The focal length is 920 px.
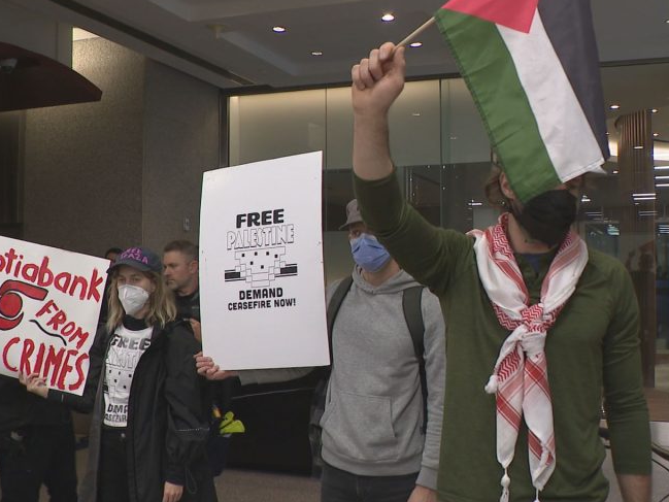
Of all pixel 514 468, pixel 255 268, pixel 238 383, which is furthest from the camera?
pixel 238 383

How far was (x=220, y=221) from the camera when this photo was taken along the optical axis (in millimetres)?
3420

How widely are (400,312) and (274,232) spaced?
0.55 metres

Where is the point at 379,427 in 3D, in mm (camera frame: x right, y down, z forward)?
(144, 562, 2969)

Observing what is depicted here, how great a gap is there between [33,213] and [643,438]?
9.06 meters

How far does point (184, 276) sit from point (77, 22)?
455cm

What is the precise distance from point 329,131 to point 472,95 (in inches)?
371

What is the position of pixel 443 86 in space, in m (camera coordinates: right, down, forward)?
(1.29, -1.96, 11.03)

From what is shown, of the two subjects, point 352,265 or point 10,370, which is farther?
point 352,265

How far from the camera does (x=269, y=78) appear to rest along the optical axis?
11.0m

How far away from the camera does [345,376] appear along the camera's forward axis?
3.10 metres

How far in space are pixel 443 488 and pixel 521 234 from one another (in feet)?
2.03

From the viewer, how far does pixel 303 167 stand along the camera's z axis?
3196 mm

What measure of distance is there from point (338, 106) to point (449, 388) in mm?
9500

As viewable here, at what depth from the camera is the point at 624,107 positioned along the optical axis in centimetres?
1082

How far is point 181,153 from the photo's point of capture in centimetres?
1080

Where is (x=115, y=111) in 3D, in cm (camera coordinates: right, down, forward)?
(-241, -154, 1008)

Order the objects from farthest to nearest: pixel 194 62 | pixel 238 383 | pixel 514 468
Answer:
pixel 194 62
pixel 238 383
pixel 514 468

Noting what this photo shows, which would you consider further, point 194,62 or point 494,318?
point 194,62

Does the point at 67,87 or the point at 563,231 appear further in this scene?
the point at 67,87

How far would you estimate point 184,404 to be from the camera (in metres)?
3.58

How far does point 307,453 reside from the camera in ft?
23.6

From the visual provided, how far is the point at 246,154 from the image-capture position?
1169 cm
